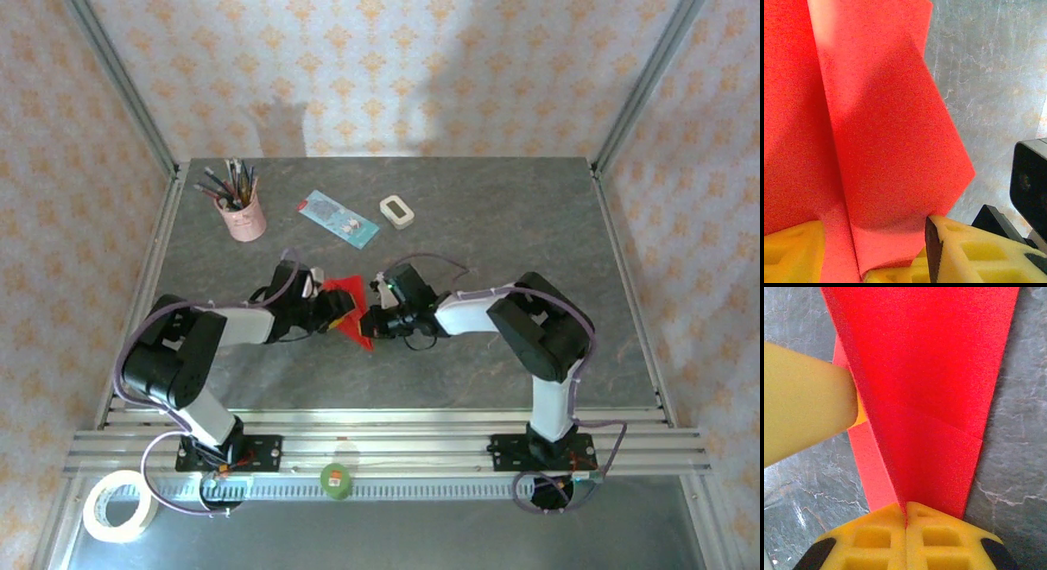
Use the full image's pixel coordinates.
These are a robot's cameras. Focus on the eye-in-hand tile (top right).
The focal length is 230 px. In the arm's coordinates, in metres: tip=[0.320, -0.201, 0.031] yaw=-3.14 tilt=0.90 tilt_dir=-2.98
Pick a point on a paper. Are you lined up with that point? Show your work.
Paper: at (883, 148)
Spot straight below the gripper: (867, 223)
Gap right in the image ≈ 0.002 m
Gap up in the image ≈ 0.034 m
Image right, in the arm's axes = (cos(yaw), sin(yaw)) = (cos(-3.14), sin(-3.14)) = (-1.000, -0.002)
Image up, in the arm's axes = (-sin(yaw), cos(yaw)) = (0.002, -1.000)
Move = gap right * image right + gap up * image up = 0.002 * (-1.000, -0.002) + 0.034 * (0.002, -1.000) = (-0.002, -0.034) m
Goal = tip + move = (0.320, -0.201) + (-0.002, -0.034) = (0.318, -0.235) m
Distance to move = sqrt((-0.002)^2 + (-0.034)^2) = 0.034 m
Lined up (within 0.02 m)? 0.034 >= 0.02, so no
